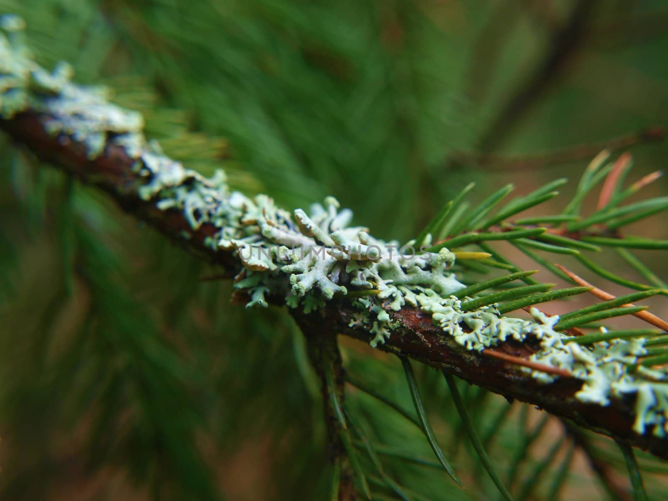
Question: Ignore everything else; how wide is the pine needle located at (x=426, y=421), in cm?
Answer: Approximately 0.1 cm

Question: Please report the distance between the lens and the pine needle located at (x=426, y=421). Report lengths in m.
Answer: Approximately 0.065 m

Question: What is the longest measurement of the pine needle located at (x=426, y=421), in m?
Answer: Approximately 0.018 m

